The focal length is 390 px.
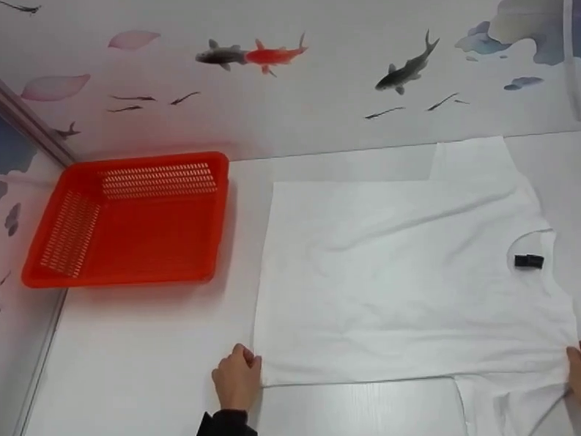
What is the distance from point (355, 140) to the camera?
0.800 meters

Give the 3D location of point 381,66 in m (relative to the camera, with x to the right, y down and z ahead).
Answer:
(0.160, -0.268, 0.675)

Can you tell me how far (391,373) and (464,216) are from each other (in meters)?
0.319

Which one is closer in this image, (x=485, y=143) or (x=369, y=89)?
(x=369, y=89)

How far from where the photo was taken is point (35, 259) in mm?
728

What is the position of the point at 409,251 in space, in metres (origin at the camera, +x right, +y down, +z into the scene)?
(0.218, 0.061, 0.701)

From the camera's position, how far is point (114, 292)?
791mm

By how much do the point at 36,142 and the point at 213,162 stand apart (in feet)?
1.181

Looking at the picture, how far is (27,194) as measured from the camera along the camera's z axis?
790 millimetres

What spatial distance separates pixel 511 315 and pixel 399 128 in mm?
407

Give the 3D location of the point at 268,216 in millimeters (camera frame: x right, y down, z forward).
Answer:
(-43, -3, 802)

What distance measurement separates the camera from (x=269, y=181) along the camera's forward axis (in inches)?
33.53

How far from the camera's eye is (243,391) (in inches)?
22.40

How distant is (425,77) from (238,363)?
58.3cm

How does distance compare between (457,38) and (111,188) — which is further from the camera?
(111,188)

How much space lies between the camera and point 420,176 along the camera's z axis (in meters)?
0.784

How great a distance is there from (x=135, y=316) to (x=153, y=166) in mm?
296

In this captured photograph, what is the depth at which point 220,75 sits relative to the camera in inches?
28.13

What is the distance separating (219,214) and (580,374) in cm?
63.6

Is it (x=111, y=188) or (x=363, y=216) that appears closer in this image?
(x=363, y=216)

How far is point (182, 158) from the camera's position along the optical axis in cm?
79.4
